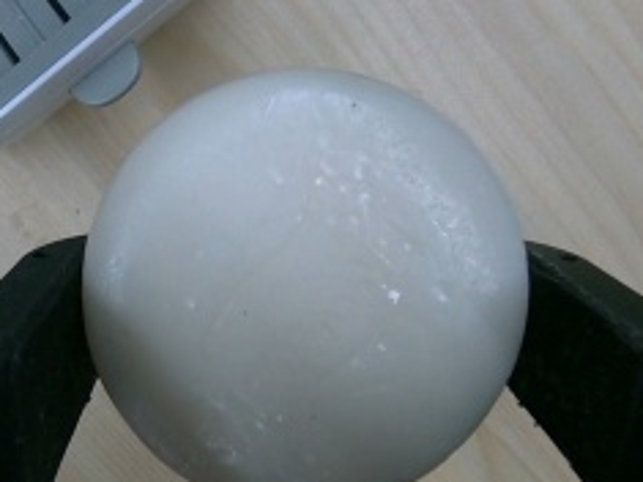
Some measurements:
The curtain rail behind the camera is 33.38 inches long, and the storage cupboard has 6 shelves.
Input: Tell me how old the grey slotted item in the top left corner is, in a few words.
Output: Can't tell from the photo
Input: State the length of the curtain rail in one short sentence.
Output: The curtain rail is 33.38 inches long.
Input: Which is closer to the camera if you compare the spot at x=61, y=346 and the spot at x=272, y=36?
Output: spot at x=61, y=346
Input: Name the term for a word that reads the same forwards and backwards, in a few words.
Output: A palindrome
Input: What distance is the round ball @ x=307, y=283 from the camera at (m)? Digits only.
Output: 0.072
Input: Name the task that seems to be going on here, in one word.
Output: Grasping
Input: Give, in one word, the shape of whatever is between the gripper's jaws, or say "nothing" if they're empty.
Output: Round
